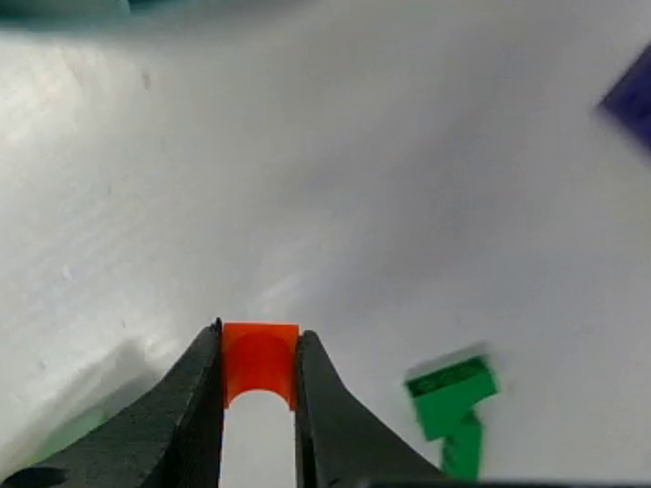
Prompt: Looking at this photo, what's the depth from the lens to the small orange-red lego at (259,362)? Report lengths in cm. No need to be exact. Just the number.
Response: 14

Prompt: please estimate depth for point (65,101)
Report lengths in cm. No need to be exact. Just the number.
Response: 24

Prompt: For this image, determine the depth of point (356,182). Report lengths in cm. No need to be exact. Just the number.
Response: 26

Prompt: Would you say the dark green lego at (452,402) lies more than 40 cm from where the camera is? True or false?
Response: false

